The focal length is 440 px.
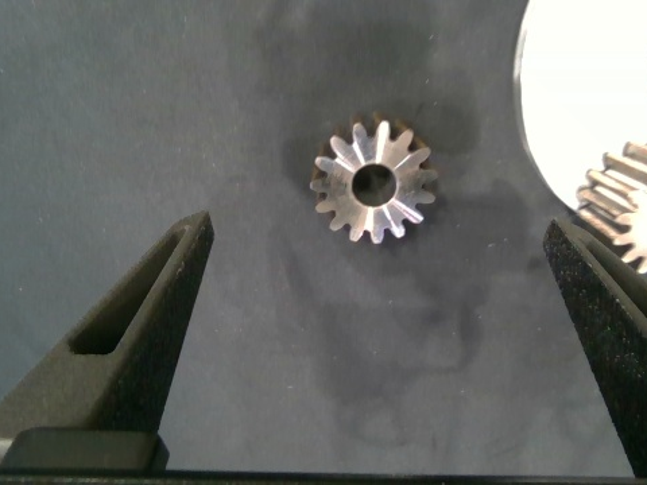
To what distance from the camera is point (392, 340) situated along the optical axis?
206mm

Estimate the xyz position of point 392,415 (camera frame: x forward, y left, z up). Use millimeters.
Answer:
(226, -36, -90)

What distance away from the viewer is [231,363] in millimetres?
213

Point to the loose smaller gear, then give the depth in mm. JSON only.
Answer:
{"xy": [371, 182], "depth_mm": 154}

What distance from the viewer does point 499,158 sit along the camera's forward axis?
0.168 metres

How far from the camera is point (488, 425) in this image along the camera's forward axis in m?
0.228

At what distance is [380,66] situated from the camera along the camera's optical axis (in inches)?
6.10

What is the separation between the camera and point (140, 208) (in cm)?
18.0

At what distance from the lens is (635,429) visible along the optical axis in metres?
0.083

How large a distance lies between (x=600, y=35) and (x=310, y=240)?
12.8cm

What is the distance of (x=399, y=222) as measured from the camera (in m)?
0.155

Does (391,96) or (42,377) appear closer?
(42,377)

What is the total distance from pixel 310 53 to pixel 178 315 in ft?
0.337

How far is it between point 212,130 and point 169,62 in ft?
0.088

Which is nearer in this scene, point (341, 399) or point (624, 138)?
point (624, 138)

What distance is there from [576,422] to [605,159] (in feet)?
0.483

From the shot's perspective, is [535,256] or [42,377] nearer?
[42,377]

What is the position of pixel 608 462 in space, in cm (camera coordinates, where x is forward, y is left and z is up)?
(23.9, -16.1, -12.5)
